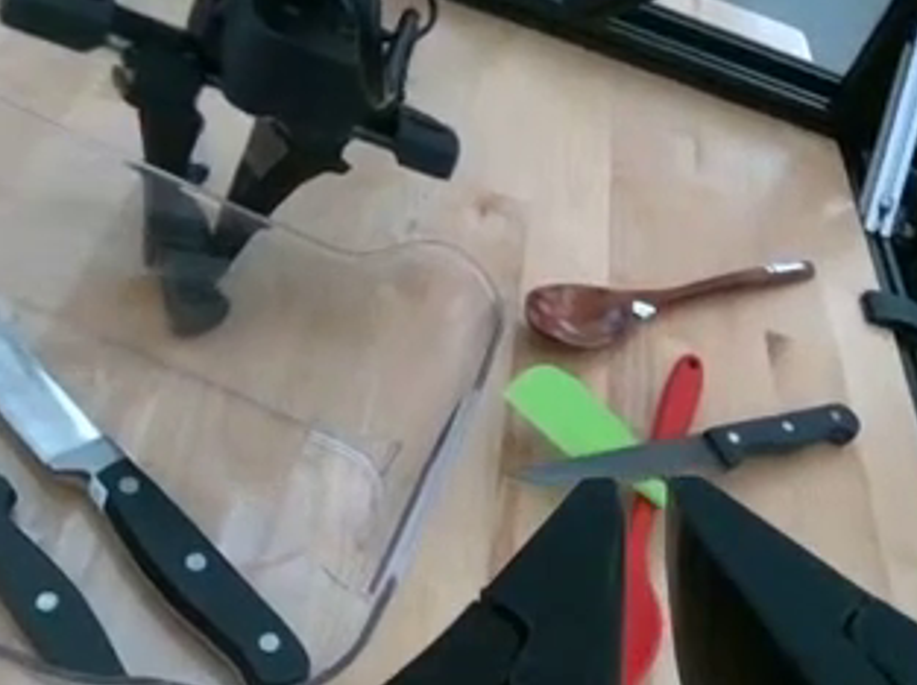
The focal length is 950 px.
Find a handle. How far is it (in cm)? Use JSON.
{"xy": [209, 595], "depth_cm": 28.8}
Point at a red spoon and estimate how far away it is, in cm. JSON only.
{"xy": [678, 402], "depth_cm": 43.3}
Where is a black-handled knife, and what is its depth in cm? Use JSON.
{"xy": [763, 437], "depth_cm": 42.2}
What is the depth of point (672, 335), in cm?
48.0
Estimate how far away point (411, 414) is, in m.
0.39
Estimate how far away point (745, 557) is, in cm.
8.3
